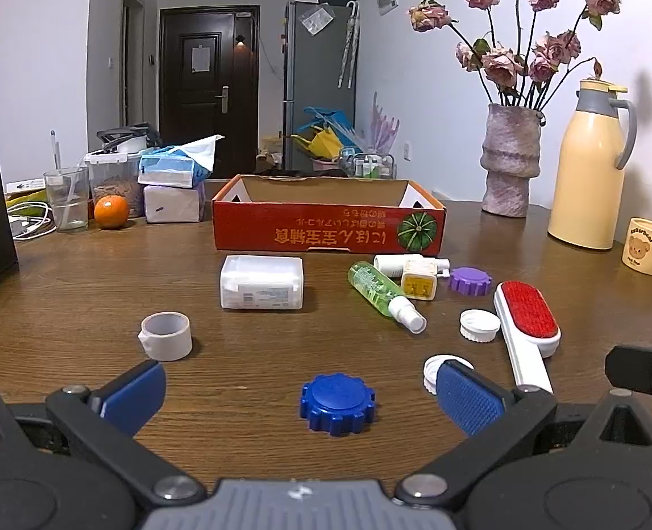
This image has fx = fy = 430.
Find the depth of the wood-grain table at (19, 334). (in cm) 34cm or so.
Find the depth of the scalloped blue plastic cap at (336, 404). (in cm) 28cm or so.
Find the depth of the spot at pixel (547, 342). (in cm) 35cm or so.
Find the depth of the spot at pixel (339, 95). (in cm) 319cm or so.
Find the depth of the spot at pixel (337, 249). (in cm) 61cm or so.
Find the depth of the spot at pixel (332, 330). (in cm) 41cm or so.
